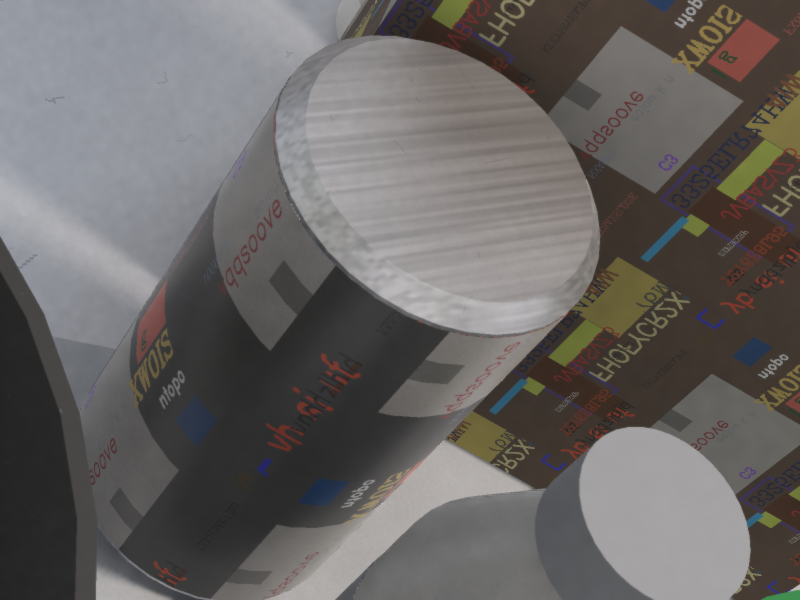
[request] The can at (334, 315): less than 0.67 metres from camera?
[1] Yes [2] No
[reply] [1] Yes
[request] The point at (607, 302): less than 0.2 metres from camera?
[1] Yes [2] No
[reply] [2] No
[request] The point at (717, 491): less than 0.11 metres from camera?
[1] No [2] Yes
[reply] [1] No
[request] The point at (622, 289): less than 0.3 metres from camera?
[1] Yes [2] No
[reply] [2] No
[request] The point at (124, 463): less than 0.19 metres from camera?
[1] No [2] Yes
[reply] [1] No
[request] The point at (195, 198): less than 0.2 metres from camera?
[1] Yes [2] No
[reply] [2] No
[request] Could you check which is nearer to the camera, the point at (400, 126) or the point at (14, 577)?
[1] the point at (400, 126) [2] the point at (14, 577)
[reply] [2] the point at (14, 577)
